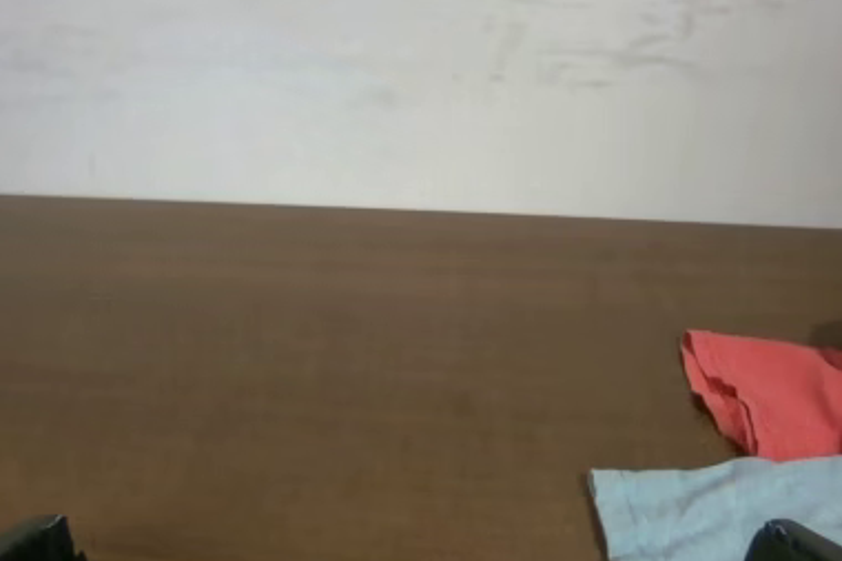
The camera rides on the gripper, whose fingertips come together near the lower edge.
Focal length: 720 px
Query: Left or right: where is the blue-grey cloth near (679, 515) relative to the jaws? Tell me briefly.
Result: Should be right.
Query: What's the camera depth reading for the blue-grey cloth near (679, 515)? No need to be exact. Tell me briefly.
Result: Depth: 0.32 metres.
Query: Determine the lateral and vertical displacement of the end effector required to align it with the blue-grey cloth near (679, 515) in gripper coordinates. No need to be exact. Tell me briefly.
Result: Move the gripper 0.12 metres right and 0.15 metres down.
